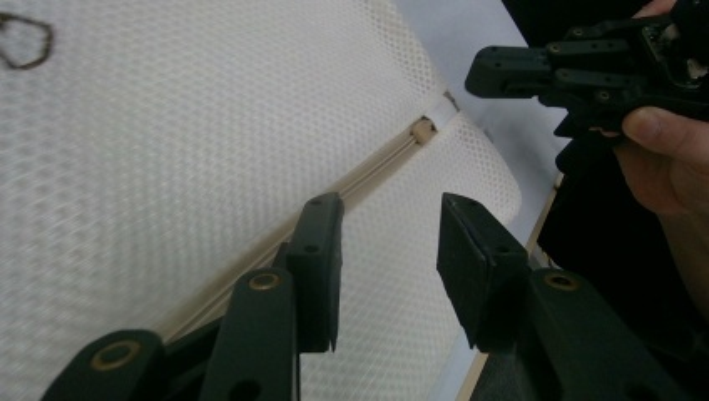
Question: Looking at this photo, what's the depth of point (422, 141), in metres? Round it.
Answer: 0.21 metres

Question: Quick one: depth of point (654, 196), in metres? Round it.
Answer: 0.23 metres

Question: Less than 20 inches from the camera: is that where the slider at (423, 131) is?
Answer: yes

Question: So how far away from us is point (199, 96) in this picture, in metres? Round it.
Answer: 0.13 metres

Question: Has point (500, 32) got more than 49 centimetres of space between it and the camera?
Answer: no

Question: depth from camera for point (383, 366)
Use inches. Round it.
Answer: 6 inches

